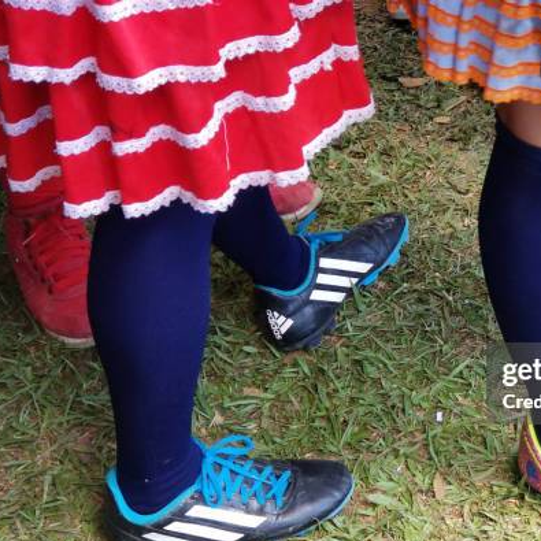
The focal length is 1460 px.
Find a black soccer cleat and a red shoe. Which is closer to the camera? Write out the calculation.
Black soccer cleat: at (230, 504), depth ≈ 149.2 cm
Red shoe: at (52, 271), depth ≈ 174.5 cm
Depths: 149.2 < 174.5
Closer to the camera: black soccer cleat
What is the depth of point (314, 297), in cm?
174.3
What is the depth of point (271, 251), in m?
1.678
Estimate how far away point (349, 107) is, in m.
1.344
